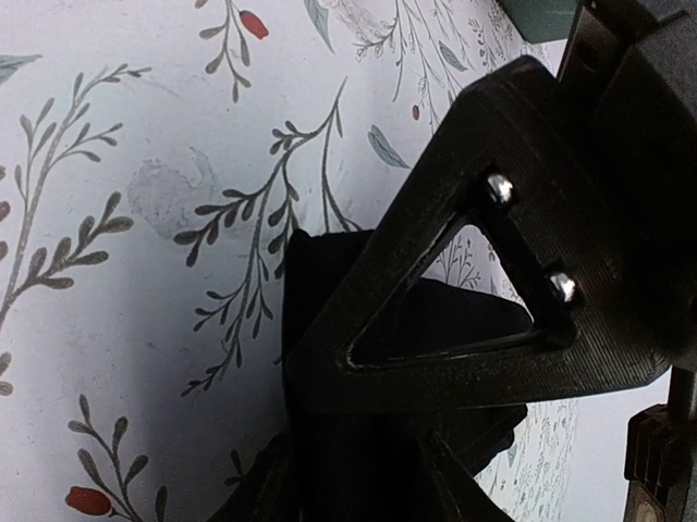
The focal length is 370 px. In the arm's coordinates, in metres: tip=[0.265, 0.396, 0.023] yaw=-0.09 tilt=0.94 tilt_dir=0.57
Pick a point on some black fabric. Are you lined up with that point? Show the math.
Black fabric: pixel (356, 457)
Going straight down, the gripper lands at: (348, 445)
Offset right in the picture ~ 0.002 m
Offset up in the picture ~ -0.005 m
Picture right, in the arm's axes = (cos(yaw), sin(yaw)) = (cos(-0.09), sin(-0.09)) = (0.996, -0.090)
Picture up, in the arm's axes = (-sin(yaw), cos(yaw)) = (0.090, 0.996)
Move = offset right * picture right + offset up * picture up = 0.002 * (0.996, -0.090) + (-0.005) * (0.090, 0.996) = (0.002, -0.005) m
Goal = tip + move = (0.265, 0.396) + (0.002, -0.005) = (0.267, 0.391) m
Length of the move = sqrt(0.002**2 + (-0.005)**2) = 0.005 m
Lined up (within 0.02 m)? 0.005 < 0.02, so yes
